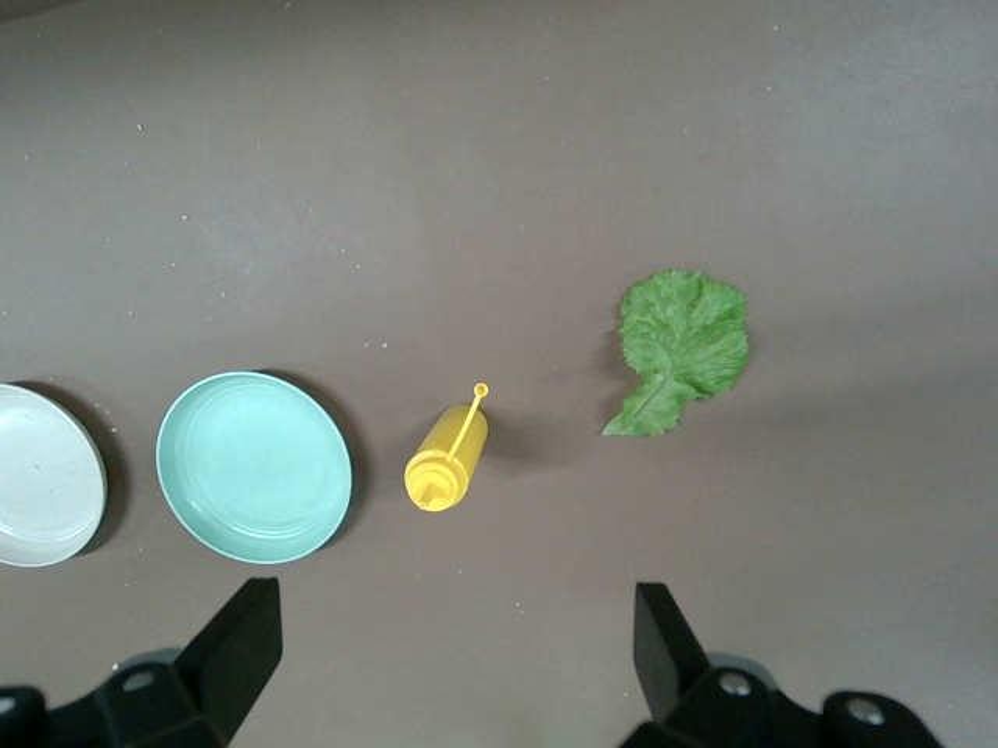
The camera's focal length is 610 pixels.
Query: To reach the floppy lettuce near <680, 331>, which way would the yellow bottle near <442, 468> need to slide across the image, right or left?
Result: right
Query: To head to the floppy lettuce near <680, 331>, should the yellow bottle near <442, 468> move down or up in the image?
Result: up
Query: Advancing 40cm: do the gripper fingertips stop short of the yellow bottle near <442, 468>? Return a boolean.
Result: false
